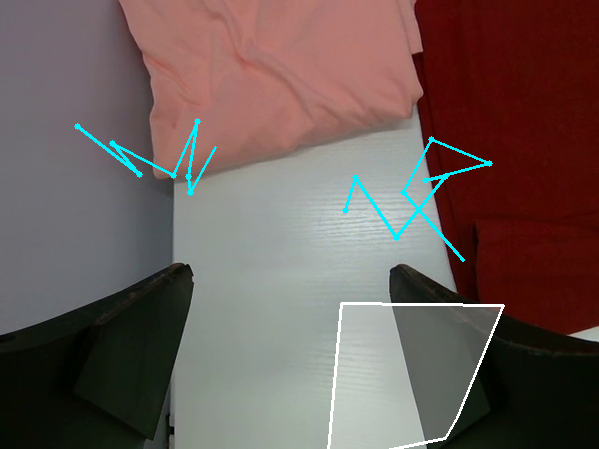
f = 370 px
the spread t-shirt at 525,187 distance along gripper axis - 11.8 cm
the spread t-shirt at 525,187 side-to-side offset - 17.7 cm to the right
